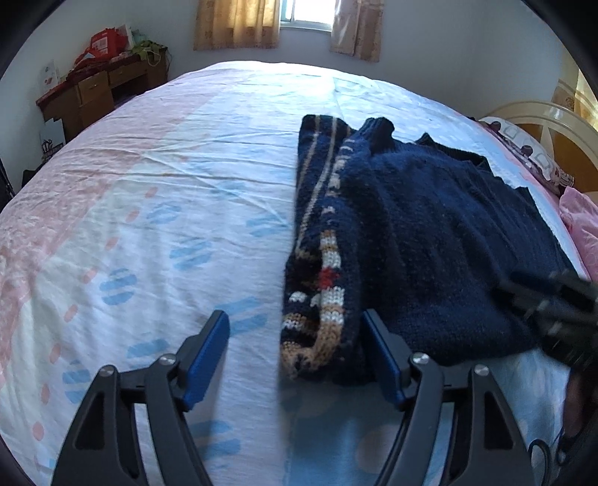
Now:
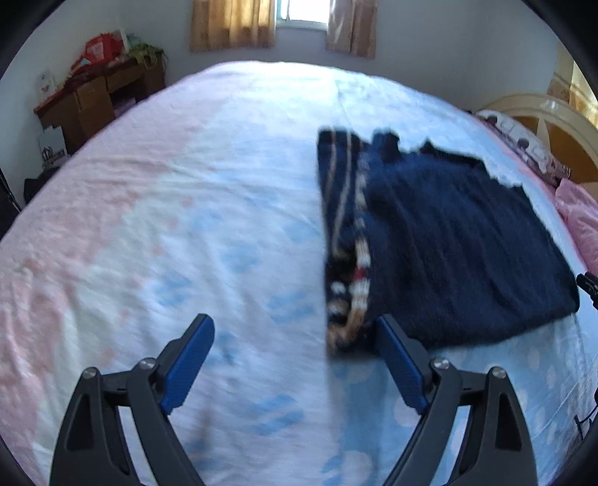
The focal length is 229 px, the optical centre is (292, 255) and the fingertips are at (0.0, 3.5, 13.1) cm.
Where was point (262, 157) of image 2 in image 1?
[239, 147]
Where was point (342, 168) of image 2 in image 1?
[322, 157]
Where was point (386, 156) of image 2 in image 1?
[375, 144]
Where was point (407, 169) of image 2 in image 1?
[398, 157]
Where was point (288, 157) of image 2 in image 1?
[267, 148]
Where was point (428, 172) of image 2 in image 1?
[423, 162]
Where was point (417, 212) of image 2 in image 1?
[404, 203]
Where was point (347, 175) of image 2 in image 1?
[327, 163]
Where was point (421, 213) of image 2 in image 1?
[409, 204]
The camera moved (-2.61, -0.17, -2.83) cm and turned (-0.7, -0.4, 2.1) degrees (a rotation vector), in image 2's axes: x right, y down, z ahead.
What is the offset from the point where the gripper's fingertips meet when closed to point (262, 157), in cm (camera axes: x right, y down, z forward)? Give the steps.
In image 1: (239, 147)
Lens distortion: too large to triangulate
Depth ~ 25.8 cm
Right of the camera ~ -3.6 cm
Down from the camera ~ -11.8 cm
From the fingertips = (right, down, depth) - fingertips = (-3.6, -11.8, 25.8) - (0.0, 3.5, 13.1) = (-3.6, -15.3, 12.7) cm
Between the fingers? no
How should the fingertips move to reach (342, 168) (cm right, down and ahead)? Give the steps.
In image 1: (322, 157)
Lens distortion: too large to triangulate
Depth ~ 22.3 cm
Right of the camera ~ 5.3 cm
Down from the camera ~ -9.0 cm
From the fingertips = (right, down, depth) - fingertips = (5.3, -9.0, 22.3) - (0.0, 3.5, 13.1) = (5.3, -12.5, 9.2) cm
Between the fingers? no
